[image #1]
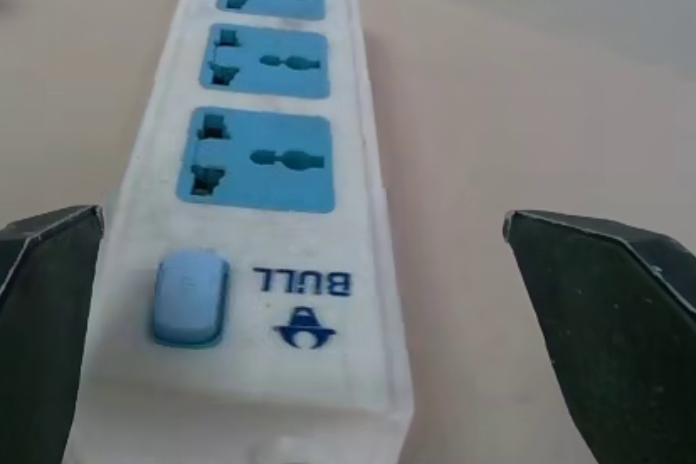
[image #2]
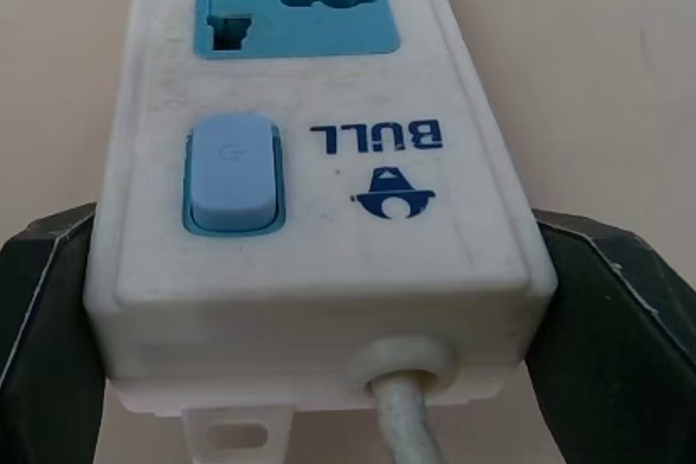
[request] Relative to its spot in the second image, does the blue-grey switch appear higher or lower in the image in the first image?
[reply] Lower
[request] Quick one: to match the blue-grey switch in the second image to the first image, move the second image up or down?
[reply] Down
